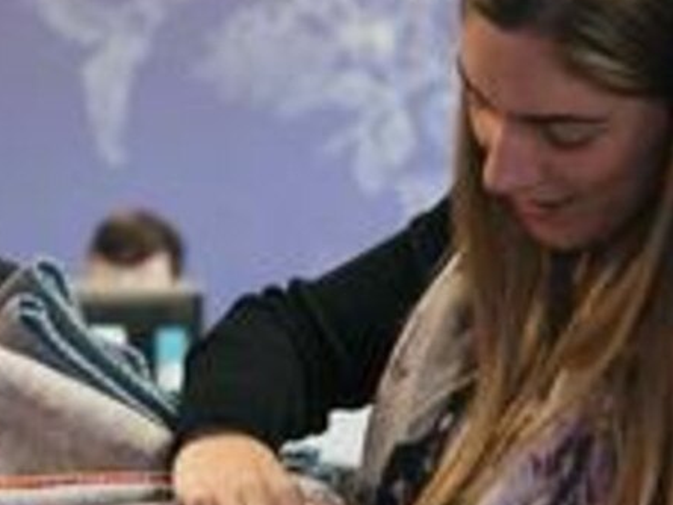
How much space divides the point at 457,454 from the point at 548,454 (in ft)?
0.23

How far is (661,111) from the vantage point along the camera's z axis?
109 centimetres

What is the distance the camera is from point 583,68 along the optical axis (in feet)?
3.56

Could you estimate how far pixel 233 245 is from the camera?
19.6 ft

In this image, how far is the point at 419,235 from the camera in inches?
52.8

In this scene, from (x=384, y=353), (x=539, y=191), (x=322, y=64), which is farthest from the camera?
(x=322, y=64)

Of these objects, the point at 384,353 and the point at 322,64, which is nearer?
the point at 384,353

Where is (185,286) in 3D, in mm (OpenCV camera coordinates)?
(-257, 58, 4191)

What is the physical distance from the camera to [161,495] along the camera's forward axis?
113 cm

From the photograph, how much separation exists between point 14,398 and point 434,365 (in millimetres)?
218

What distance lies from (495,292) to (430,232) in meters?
0.15

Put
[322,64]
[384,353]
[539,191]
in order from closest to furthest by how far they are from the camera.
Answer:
[539,191]
[384,353]
[322,64]

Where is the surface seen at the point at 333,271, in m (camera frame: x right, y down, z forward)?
(0.00, 0.01, 1.37)

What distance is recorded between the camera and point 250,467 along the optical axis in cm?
115

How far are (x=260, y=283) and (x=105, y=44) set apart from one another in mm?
696

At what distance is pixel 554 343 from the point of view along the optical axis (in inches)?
45.3

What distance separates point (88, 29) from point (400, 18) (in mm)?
750

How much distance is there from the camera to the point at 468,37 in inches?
44.9

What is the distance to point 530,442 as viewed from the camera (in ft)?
3.67

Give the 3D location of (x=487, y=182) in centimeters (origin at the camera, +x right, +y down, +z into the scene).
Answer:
(7, -3, 114)

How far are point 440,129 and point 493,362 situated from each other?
4774 mm

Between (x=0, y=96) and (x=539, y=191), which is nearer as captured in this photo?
(x=539, y=191)
